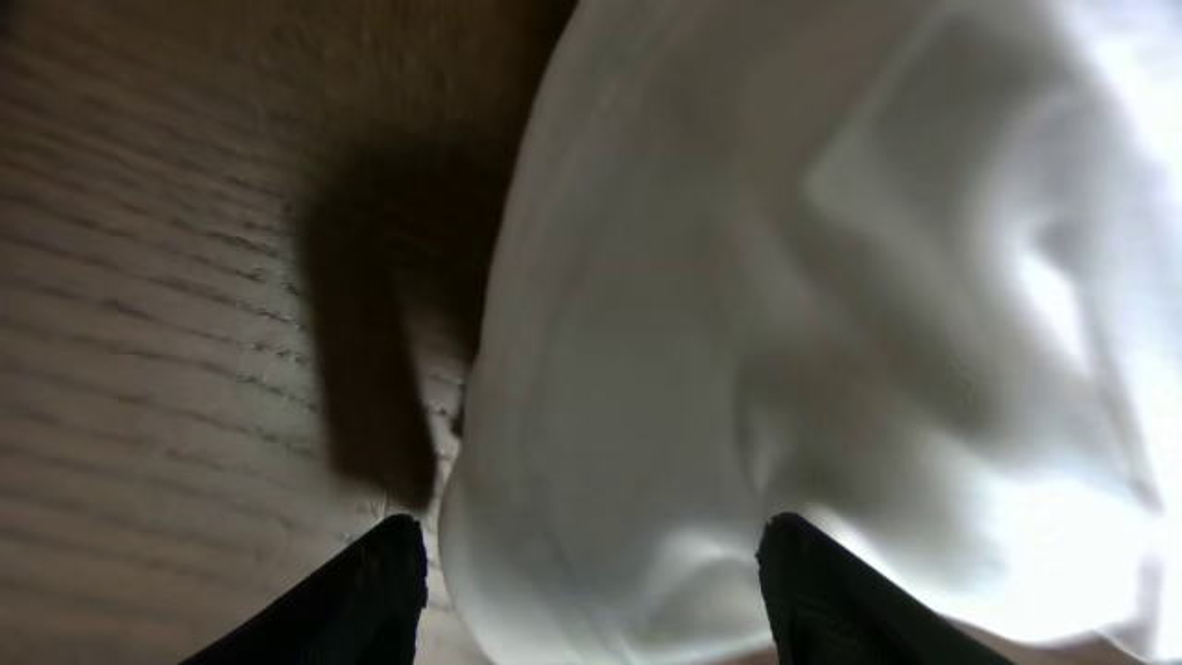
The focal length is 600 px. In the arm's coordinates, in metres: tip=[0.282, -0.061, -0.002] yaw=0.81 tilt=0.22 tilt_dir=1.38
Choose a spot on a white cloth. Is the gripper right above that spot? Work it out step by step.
White cloth: at (835, 320)
Going straight down, the gripper lands at: (582, 520)
Error right in the image ≈ 0.040 m
Error up in the image ≈ 0.034 m
Image right, in the arm's axes = (cos(yaw), sin(yaw)) = (cos(0.81), sin(0.81)) = (0.689, 0.724)
Image up, in the arm's axes = (-sin(yaw), cos(yaw)) = (-0.724, 0.689)
Move = error right × image right + error up × image up = 0.040 × (0.689, 0.724) + 0.034 × (-0.724, 0.689) = (0.003, 0.052) m
New position = tip + move = (0.282, -0.061) + (0.003, 0.052) = (0.285, -0.009) m
Distance to move = √(0.003² + 0.052²) = 0.052 m
Lined up (within 0.02 m)? 0.052 ≥ 0.02, so no
